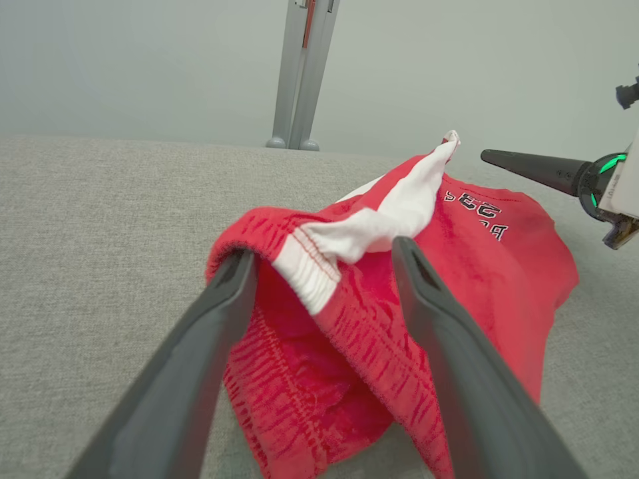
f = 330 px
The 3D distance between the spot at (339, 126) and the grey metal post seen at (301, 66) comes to 14 centimetres.
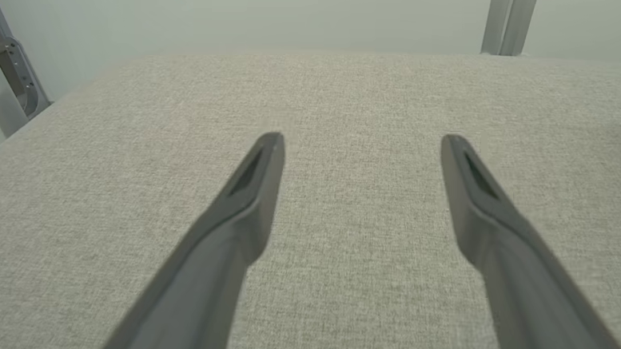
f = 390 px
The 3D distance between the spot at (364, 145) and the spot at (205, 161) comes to 11 centimetres.
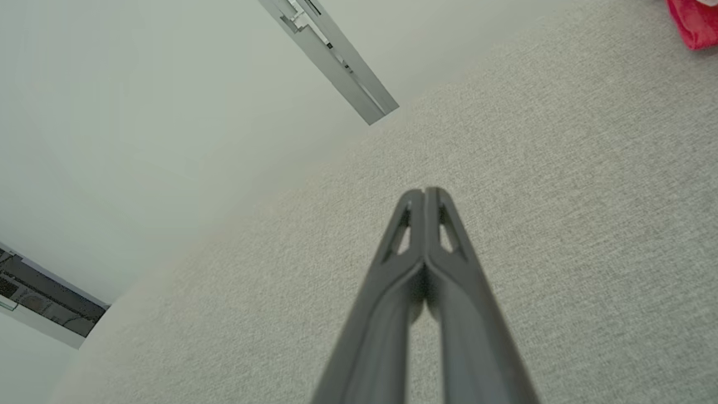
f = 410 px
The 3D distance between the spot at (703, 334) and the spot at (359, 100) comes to 71 centimetres.
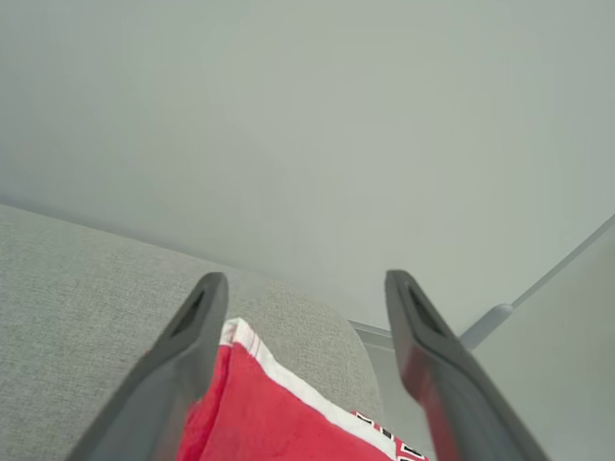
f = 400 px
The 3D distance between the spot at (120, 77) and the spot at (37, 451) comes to 44 centimetres.
